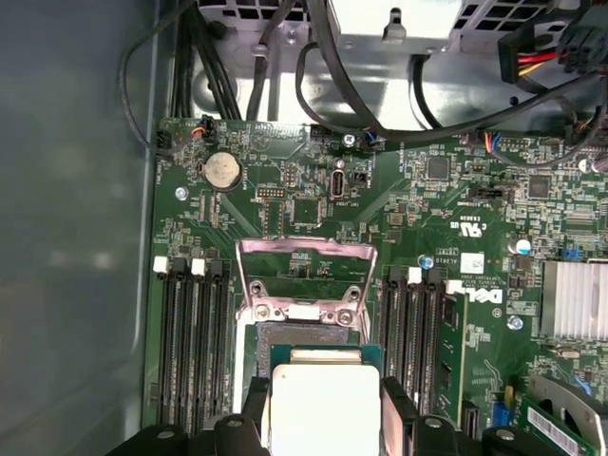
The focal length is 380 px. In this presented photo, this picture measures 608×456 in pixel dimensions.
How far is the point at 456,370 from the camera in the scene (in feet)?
0.609

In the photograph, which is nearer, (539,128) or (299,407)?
(299,407)

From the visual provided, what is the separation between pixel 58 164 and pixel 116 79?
0.060 m

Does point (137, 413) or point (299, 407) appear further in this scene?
point (137, 413)

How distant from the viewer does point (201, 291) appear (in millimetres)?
212

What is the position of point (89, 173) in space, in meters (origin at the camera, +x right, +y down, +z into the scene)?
(-0.090, -0.025, 0.157)

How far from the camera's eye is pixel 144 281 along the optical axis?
213 millimetres

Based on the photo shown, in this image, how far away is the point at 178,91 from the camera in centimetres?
23.1

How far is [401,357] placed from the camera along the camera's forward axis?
0.694 ft

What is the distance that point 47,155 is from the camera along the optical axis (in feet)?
0.423

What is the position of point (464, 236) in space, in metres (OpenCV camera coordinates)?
(0.091, 0.002, 0.214)

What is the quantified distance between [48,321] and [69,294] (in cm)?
1.4

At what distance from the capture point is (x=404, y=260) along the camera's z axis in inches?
8.45

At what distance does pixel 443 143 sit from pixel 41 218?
0.197m

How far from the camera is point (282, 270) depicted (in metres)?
0.216

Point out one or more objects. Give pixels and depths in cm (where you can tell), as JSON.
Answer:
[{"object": "cover", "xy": [305, 249]}, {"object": "green board", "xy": [285, 204], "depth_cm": 21.6}, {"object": "cpu", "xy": [323, 399], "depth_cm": 14.0}]

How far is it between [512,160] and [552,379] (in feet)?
0.386

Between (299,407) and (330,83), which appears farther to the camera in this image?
(330,83)
